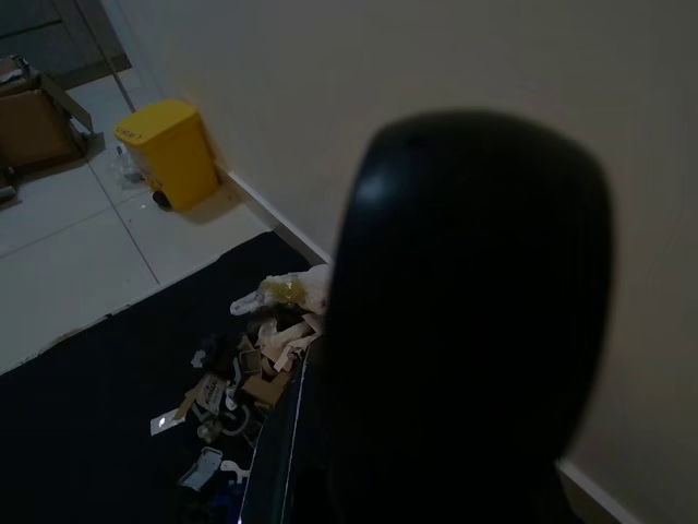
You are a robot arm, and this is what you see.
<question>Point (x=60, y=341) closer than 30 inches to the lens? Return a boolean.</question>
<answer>false</answer>
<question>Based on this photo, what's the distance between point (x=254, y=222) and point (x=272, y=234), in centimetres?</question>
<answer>It's about 9.7 centimetres.</answer>
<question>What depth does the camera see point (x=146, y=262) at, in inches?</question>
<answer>I'd say 50.7 inches.</answer>
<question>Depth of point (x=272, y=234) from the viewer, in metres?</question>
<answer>Maybe 1.290 metres.</answer>
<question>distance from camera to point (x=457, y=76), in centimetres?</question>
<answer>About 45.5 centimetres from the camera.</answer>
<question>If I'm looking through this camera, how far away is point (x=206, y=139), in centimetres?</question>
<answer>Roughly 142.5 centimetres from the viewpoint.</answer>
